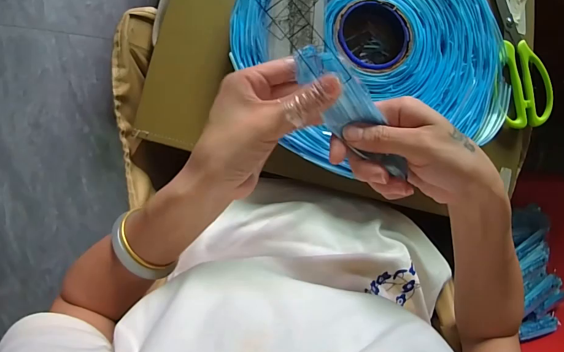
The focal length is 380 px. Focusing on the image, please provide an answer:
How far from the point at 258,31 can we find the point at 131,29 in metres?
0.162

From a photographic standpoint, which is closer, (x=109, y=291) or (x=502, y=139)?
(x=109, y=291)

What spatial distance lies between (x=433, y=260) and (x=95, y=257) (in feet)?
1.119

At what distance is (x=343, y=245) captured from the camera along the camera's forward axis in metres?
0.361

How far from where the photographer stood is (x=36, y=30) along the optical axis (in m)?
0.983

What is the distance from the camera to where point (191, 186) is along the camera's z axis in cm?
23.7

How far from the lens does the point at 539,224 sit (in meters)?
0.579

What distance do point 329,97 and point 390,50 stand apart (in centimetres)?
20.7

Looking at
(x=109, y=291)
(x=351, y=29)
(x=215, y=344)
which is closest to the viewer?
(x=215, y=344)

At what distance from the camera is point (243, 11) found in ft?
1.147

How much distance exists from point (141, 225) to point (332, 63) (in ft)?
0.573

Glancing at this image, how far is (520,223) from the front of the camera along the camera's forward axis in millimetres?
575

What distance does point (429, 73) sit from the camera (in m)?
0.356

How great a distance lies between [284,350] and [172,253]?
0.389 feet

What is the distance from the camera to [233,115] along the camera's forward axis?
0.774 feet

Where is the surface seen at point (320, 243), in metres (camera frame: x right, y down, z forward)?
(0.037, 0.065, 0.358)

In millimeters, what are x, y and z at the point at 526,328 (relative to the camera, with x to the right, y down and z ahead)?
(432, 274, 519)

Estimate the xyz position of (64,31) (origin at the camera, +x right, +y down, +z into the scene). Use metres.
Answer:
(-0.679, -0.449, 0.978)

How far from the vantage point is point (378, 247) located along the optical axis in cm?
35.6

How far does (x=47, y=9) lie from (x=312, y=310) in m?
1.273

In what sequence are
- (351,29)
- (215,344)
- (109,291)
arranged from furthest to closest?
(351,29)
(109,291)
(215,344)

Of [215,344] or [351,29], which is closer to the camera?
[215,344]
